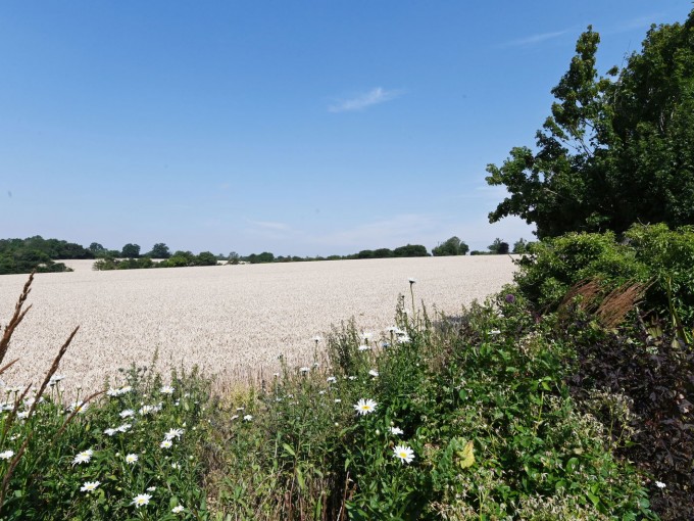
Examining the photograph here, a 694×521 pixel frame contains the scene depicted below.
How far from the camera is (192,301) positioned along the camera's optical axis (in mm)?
16242

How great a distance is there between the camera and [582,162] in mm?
10005

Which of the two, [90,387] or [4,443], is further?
[90,387]

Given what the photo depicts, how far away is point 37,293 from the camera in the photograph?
20.2 m

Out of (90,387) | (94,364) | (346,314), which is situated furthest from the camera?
(346,314)

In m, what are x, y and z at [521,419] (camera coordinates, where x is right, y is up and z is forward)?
(1.25, -1.15, 3.24)

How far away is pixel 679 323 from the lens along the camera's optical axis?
208 inches

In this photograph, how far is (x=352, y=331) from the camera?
5.41m

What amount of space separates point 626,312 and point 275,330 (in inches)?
286

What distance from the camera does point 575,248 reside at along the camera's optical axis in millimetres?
7651

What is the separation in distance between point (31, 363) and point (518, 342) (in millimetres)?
8147

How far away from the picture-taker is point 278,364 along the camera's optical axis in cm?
720

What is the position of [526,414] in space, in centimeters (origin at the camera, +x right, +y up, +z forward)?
(130, -112, 327)

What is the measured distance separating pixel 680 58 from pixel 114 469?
1171 cm

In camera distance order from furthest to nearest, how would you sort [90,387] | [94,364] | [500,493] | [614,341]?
[94,364]
[90,387]
[614,341]
[500,493]

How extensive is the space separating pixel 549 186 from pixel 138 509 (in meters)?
9.69

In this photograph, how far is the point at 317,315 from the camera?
41.0 ft

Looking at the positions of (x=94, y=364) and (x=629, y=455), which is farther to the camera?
(x=94, y=364)

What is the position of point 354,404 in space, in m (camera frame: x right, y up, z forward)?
(0.06, -1.15, 3.58)

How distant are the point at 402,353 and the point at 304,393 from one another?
3.61 feet

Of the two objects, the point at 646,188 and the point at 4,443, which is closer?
the point at 4,443

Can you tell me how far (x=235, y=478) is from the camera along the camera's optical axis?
290 centimetres

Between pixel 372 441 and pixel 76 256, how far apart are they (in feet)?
185
